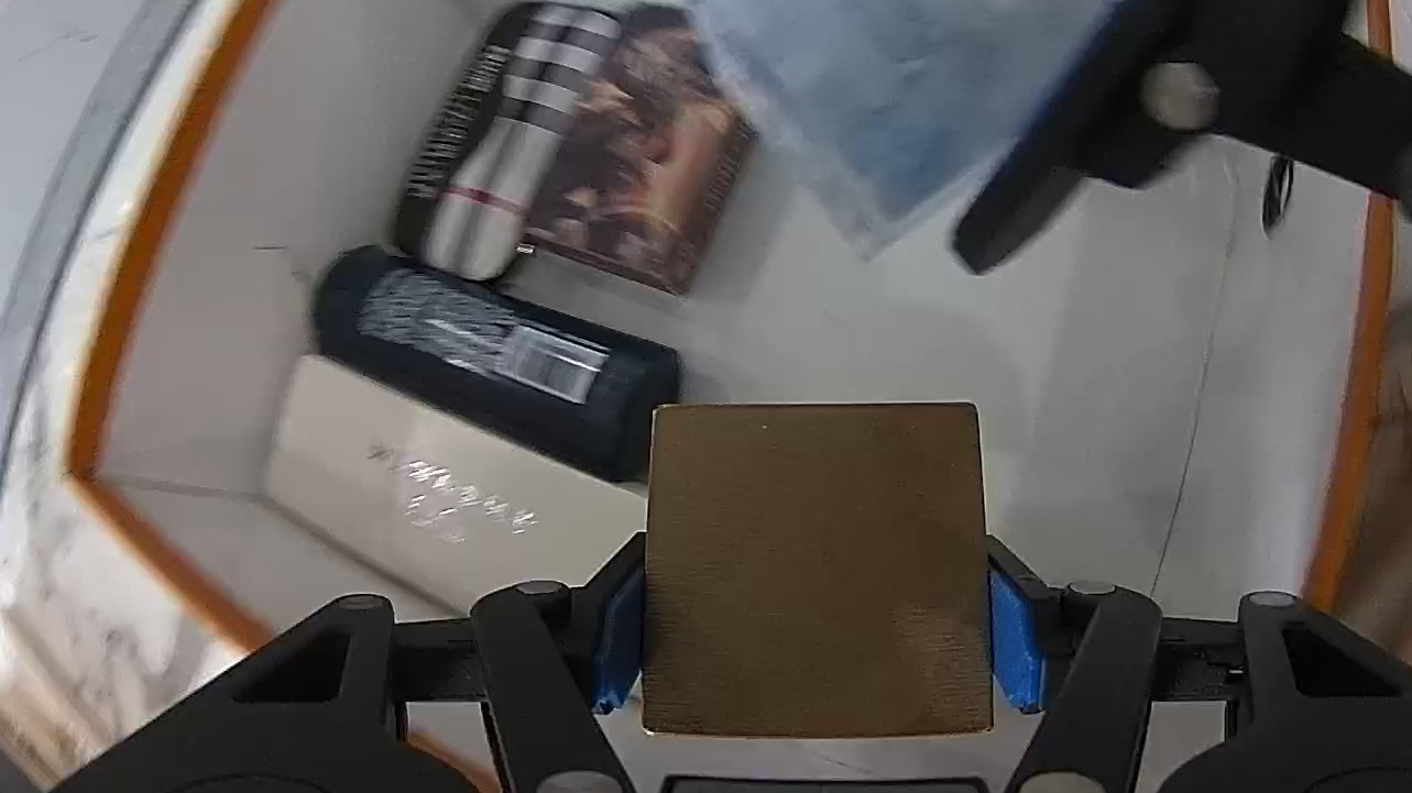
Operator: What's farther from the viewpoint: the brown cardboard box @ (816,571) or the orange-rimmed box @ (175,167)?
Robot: orange-rimmed box
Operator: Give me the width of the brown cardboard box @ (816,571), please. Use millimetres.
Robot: 54
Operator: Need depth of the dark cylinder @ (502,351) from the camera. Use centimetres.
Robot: 22.5
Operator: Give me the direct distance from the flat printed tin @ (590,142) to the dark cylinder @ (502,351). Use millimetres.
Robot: 69
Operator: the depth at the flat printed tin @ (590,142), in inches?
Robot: 9.4
